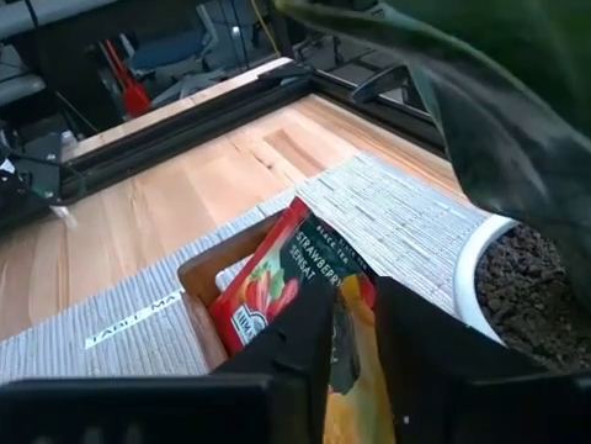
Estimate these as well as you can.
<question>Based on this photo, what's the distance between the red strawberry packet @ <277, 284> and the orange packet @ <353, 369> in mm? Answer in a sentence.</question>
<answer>Going straight from the red strawberry packet @ <277, 284> to the orange packet @ <353, 369> covers 69 millimetres.</answer>
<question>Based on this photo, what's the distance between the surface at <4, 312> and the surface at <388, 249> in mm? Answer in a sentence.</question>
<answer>Going straight from the surface at <4, 312> to the surface at <388, 249> covers 299 millimetres.</answer>
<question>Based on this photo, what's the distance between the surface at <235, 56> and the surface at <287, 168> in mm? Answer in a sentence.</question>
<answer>Going straight from the surface at <235, 56> to the surface at <287, 168> covers 3067 millimetres.</answer>
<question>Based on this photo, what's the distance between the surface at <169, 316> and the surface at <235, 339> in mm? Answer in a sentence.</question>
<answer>Going straight from the surface at <169, 316> to the surface at <235, 339> covers 101 millimetres.</answer>
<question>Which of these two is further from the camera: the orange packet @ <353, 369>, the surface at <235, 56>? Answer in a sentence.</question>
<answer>Seen from the camera, of the orange packet @ <353, 369> and the surface at <235, 56> the further one is the surface at <235, 56>.</answer>
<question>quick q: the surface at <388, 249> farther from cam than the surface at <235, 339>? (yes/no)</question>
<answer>Yes.</answer>
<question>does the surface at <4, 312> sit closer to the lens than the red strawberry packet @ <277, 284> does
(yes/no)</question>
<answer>No.</answer>
